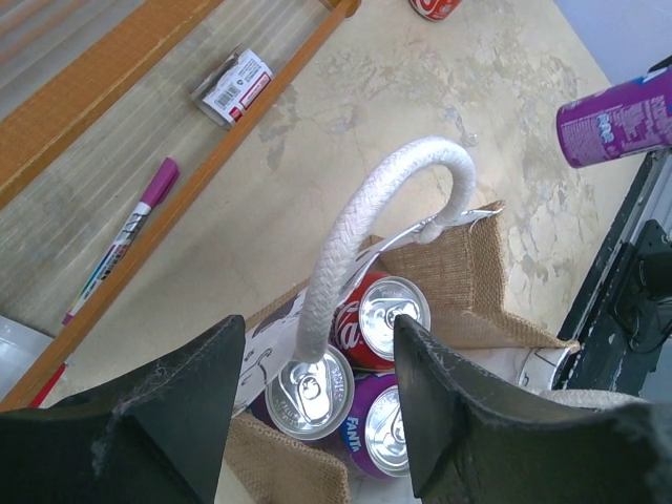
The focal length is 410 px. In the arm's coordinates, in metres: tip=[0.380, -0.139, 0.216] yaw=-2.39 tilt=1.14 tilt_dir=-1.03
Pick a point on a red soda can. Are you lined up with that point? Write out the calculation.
Red soda can: at (362, 330)
Where the gripper would land, going straight down: (276, 334)
Offset right in the picture ≈ 0.062 m
Offset up in the picture ≈ 0.006 m
Picture right, in the arm's axes = (cos(yaw), sin(yaw)) = (cos(-2.39), sin(-2.39)) = (-0.731, -0.683)
Picture up, in the arm's axes = (-sin(yaw), cos(yaw)) = (0.683, -0.731)
Move = offset right · picture right + offset up · picture up = 0.062 · (-0.731, -0.683) + 0.006 · (0.683, -0.731) = (-0.041, -0.047) m
Goal = tip + move = (0.380, -0.139) + (-0.041, -0.047) = (0.339, -0.186) m
Length of the move = √((-0.041)² + (-0.047)²) = 0.062 m
Lined up (within 0.02 m)? 0.062 ≥ 0.02, so no
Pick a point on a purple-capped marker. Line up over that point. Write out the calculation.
Purple-capped marker: at (166, 175)
Where the gripper would land, going straight down: (276, 334)
Offset right in the picture ≈ -0.059 m
Offset up in the picture ≈ 0.127 m
Picture right, in the arm's axes = (cos(yaw), sin(yaw)) = (cos(-2.39), sin(-2.39)) = (-0.731, -0.683)
Picture up, in the arm's axes = (-sin(yaw), cos(yaw)) = (0.683, -0.731)
Move = offset right · picture right + offset up · picture up = -0.059 · (-0.731, -0.683) + 0.127 · (0.683, -0.731) = (0.130, -0.053) m
Goal = tip + move = (0.380, -0.139) + (0.130, -0.053) = (0.510, -0.192) m
Length of the move = √(0.130² + (-0.053)²) = 0.140 m
Lined up before the move (within 0.02 m)? 0.140 ≥ 0.02, so no
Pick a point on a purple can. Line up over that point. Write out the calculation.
Purple can: at (622, 121)
Where the gripper would land, going straight down: (276, 334)
Offset right in the picture ≈ 0.294 m
Offset up in the picture ≈ 0.187 m
Picture right, in the arm's axes = (cos(yaw), sin(yaw)) = (cos(-2.39), sin(-2.39)) = (-0.731, -0.683)
Picture up, in the arm's axes = (-sin(yaw), cos(yaw)) = (0.683, -0.731)
Move = offset right · picture right + offset up · picture up = 0.294 · (-0.731, -0.683) + 0.187 · (0.683, -0.731) = (-0.087, -0.337) m
Goal = tip + move = (0.380, -0.139) + (-0.087, -0.337) = (0.293, -0.476) m
Length of the move = √((-0.087)² + (-0.337)²) = 0.348 m
Lined up before the move (within 0.02 m)? 0.348 ≥ 0.02, so no
